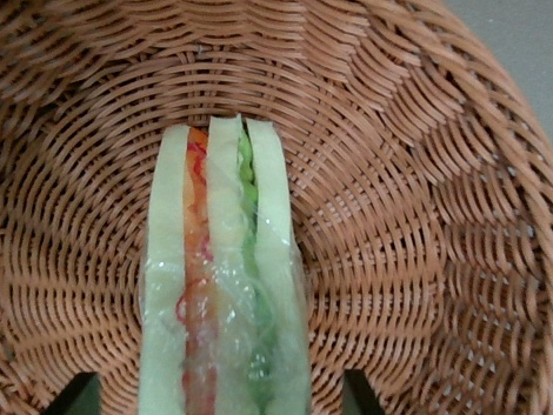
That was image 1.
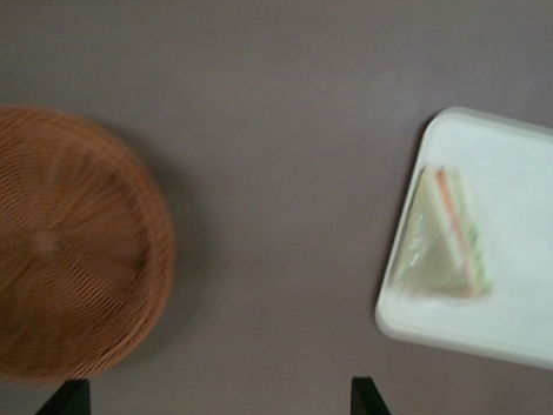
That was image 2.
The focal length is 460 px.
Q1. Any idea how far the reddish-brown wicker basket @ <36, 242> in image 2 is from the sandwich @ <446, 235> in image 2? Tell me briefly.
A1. Somewhere around 459 millimetres.

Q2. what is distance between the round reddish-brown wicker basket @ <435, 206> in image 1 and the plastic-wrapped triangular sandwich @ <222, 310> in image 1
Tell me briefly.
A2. Close to 104 millimetres.

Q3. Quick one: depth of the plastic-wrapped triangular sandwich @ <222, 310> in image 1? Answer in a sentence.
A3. The plastic-wrapped triangular sandwich @ <222, 310> in image 1 sits about 160 millimetres away.

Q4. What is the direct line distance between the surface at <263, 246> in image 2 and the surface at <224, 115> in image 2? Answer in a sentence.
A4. The distance is about 151 millimetres.

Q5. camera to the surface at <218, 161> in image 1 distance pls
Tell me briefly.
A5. Somewhere near 174 millimetres.

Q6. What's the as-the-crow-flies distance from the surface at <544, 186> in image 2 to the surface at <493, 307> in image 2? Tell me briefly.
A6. 152 millimetres

